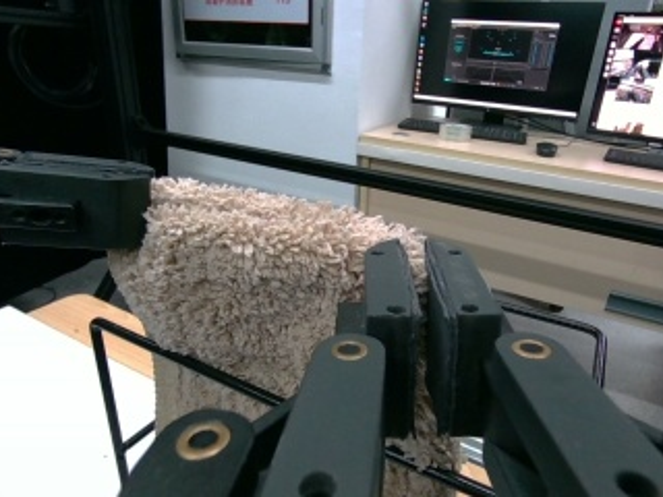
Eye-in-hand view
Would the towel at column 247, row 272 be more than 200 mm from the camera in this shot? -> No.
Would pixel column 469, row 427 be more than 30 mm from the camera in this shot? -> Yes.
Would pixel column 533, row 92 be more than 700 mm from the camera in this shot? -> Yes.
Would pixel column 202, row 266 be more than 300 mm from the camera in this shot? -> No.
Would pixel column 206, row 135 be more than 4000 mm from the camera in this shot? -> No.
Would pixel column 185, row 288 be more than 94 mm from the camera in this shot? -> Yes.
